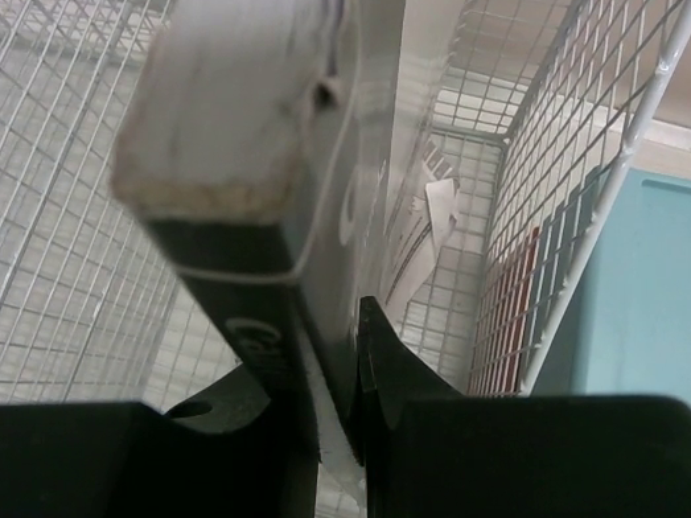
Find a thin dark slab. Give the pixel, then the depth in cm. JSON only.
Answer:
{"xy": [242, 118], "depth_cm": 4.6}

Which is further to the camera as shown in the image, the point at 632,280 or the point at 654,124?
the point at 654,124

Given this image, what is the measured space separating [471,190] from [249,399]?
281 millimetres

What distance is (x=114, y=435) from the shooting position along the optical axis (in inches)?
1.31

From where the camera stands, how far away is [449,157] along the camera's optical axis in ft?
1.12

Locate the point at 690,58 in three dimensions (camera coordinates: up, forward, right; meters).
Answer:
(0.117, 0.291, 0.201)

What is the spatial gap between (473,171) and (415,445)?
323 millimetres

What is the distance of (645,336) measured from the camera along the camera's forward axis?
0.536 feet

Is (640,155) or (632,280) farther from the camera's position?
(640,155)

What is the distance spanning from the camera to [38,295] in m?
0.33

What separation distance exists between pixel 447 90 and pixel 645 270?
0.22 m

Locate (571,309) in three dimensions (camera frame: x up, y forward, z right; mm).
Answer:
(-17, 176, 77)

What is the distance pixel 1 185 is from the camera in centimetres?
35.3

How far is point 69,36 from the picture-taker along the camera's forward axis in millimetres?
376

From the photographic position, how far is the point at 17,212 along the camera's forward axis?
1.135 feet

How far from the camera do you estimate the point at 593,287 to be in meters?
0.17

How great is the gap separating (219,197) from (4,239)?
364 mm

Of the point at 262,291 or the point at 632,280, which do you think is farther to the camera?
the point at 632,280
